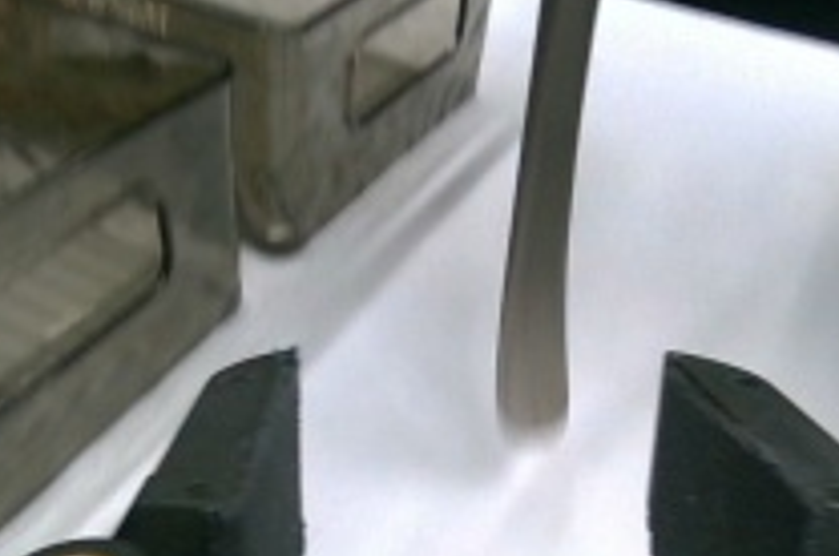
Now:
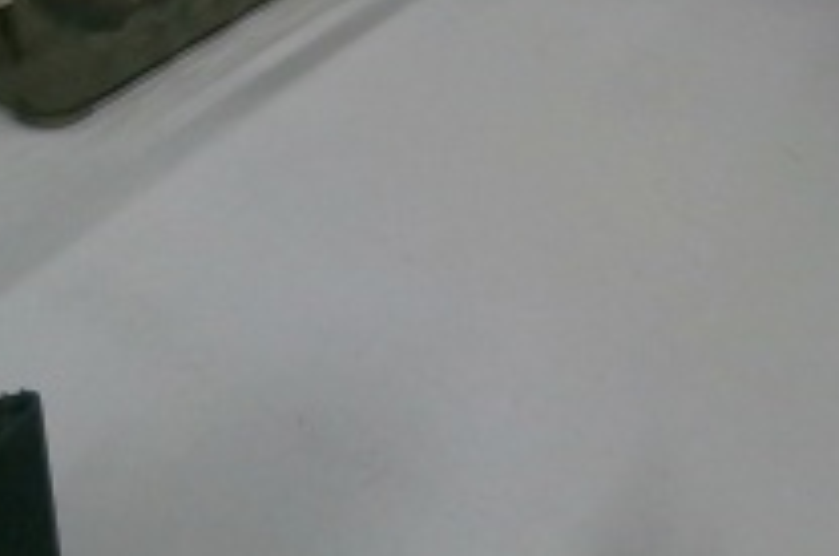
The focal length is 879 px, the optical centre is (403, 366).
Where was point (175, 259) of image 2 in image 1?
out of view
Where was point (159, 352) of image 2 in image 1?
out of view
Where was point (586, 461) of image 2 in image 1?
out of view
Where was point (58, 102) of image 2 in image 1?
out of view
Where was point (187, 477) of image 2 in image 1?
out of view
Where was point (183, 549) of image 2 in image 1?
out of view
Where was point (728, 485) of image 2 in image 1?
out of view
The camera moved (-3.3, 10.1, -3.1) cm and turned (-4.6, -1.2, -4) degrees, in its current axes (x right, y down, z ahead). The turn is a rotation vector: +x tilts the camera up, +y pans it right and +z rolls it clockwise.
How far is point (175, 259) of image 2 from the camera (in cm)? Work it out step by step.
In image 1: out of view, so can't triangulate
Estimated depth: about 18.8 cm
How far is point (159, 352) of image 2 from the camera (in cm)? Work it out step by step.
In image 1: out of view, so can't triangulate
Estimated depth: about 17.1 cm
